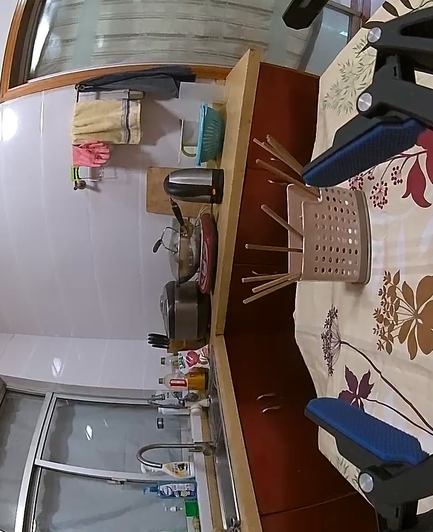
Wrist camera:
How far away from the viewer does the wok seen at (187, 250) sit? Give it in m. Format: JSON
{"estimate_m": 1.221}
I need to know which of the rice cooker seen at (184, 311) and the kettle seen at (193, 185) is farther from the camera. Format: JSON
{"estimate": "rice cooker"}
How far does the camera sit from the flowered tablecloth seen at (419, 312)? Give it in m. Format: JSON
{"estimate_m": 0.326}
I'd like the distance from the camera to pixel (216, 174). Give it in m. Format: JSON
{"estimate_m": 1.050}
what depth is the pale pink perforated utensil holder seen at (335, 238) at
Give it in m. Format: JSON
{"estimate_m": 0.450}
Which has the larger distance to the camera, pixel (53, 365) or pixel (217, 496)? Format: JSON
{"estimate": "pixel (53, 365)"}
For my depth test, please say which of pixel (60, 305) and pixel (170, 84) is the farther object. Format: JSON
{"estimate": "pixel (60, 305)"}
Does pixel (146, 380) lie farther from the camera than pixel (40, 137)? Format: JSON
{"estimate": true}
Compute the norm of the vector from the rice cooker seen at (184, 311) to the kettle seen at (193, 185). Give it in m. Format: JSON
{"estimate_m": 0.596}
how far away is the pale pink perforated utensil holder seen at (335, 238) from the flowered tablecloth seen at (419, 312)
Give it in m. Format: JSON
{"estimate_m": 0.193}
